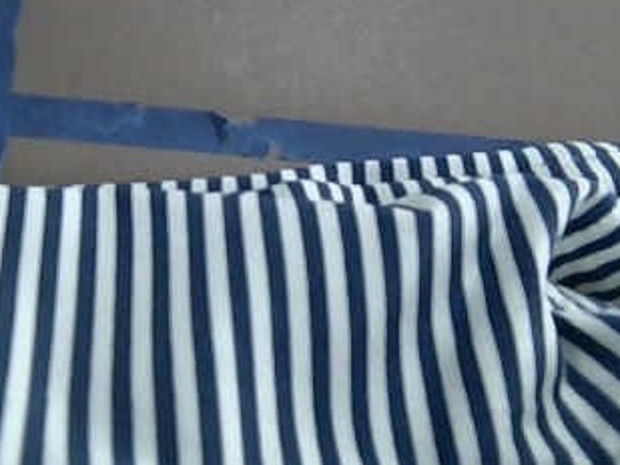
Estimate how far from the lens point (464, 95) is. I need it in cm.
approximately 22.1 centimeters
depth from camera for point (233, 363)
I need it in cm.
approximately 15.8 centimeters
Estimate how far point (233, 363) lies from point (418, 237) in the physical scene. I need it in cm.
approximately 4.2 centimeters
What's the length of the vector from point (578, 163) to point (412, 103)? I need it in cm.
approximately 3.9 centimeters
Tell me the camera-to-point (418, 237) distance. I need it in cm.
approximately 17.4 centimeters
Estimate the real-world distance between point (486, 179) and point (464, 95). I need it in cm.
approximately 4.3 centimeters
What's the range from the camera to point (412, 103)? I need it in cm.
approximately 21.7 centimeters
